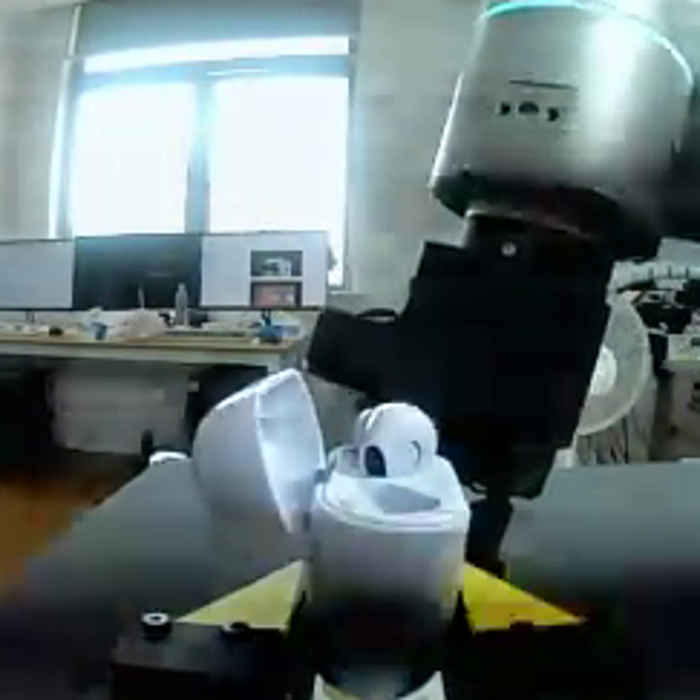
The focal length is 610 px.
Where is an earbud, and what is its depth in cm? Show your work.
Location: (396, 439)
Endpoints: (355, 440), (436, 440)
Size in the image = 436 - 355 = 81 px
Physical size: about 1.5 cm
Depth = focal length * physical size / size in the image = 610 * 1.5 / 81 = 11.3 cm
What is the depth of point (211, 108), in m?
2.908
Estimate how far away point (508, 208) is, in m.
0.208
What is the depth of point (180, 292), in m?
2.585
